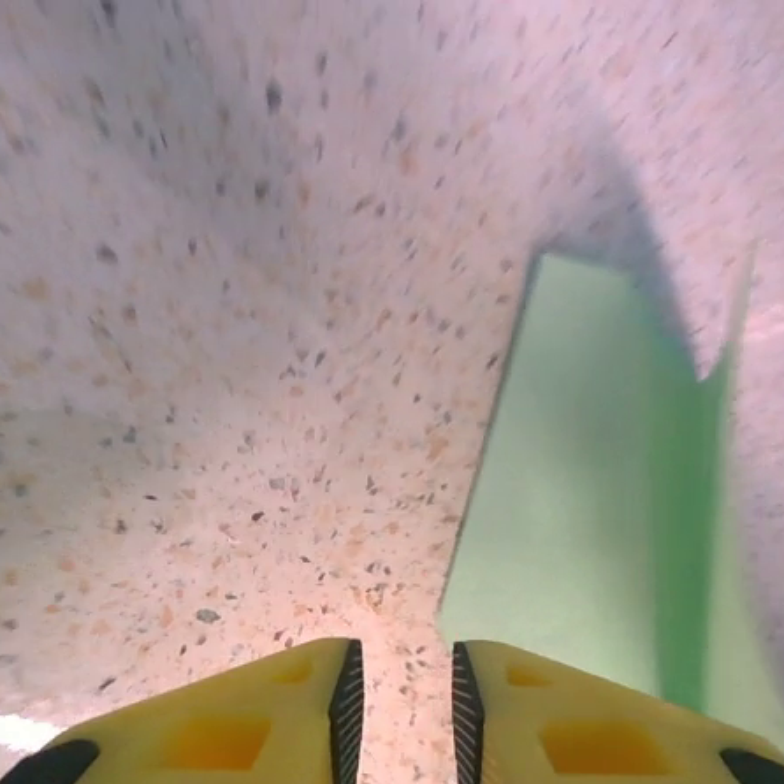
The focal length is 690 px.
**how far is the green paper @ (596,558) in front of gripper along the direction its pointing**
3.6 inches along the approach axis.

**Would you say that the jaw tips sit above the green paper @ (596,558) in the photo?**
No.

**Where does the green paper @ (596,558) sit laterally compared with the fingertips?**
2.1 inches to the right or so.

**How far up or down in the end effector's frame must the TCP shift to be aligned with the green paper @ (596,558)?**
The gripper should go 2.1 inches down.

